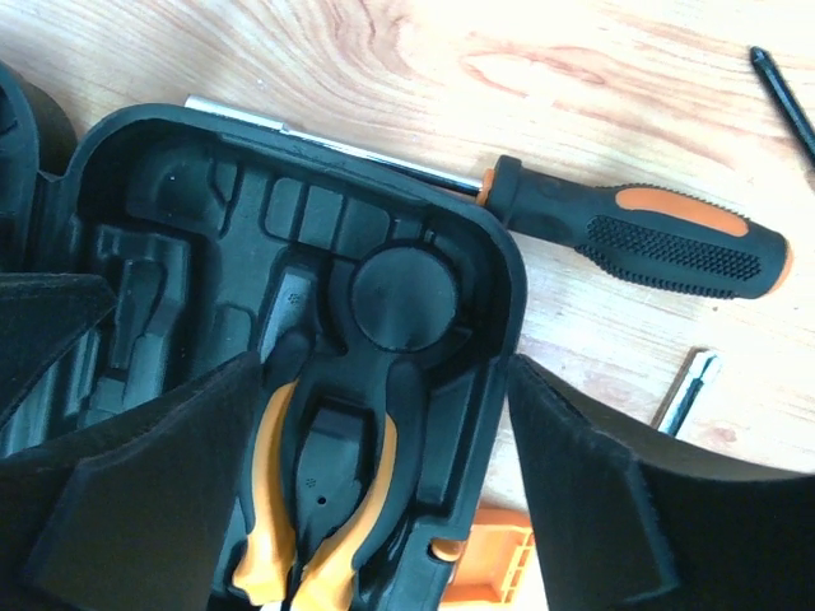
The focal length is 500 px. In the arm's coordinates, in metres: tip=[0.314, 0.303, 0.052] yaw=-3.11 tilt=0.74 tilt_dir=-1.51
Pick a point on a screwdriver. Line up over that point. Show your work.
Screwdriver: pixel (660, 238)
Going straight down, the gripper lands at: (385, 354)
Error right in the picture ≈ 0.083 m
Error up in the picture ≈ 0.038 m
Picture right, in the arm's axes = (cos(yaw), sin(yaw)) = (cos(-3.11), sin(-3.11)) = (-1.000, -0.032)
Picture up, in the arm's axes = (-sin(yaw), cos(yaw)) = (0.032, -1.000)
Move = error right × picture right + error up × picture up = 0.083 × (-1.000, -0.032) + 0.038 × (0.032, -1.000) = (-0.082, -0.041) m
Target = tip + move = (0.314, 0.303) + (-0.082, -0.041) = (0.232, 0.262) m
Length of the move = √((-0.082)² + (-0.041)²) = 0.092 m
Already lined up (within 0.02 m)? 0.092 ≥ 0.02, so no
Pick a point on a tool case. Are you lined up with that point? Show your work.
Tool case: pixel (233, 234)
Going straight down, the gripper lands at: (385, 354)
Error right in the picture ≈ -0.053 m
Error up in the picture ≈ 0.040 m
Picture right, in the arm's axes = (cos(yaw), sin(yaw)) = (cos(-3.11), sin(-3.11)) = (-1.000, -0.032)
Picture up, in the arm's axes = (-sin(yaw), cos(yaw)) = (0.032, -1.000)
Move = error right × picture right + error up × picture up = -0.053 × (-1.000, -0.032) + 0.040 × (0.032, -1.000) = (0.054, -0.038) m
Target = tip + move = (0.314, 0.303) + (0.054, -0.038) = (0.368, 0.265) m
Length of the move = √(0.054² + (-0.038)²) = 0.066 m
Lined up (within 0.02 m)? 0.066 ≥ 0.02, so no
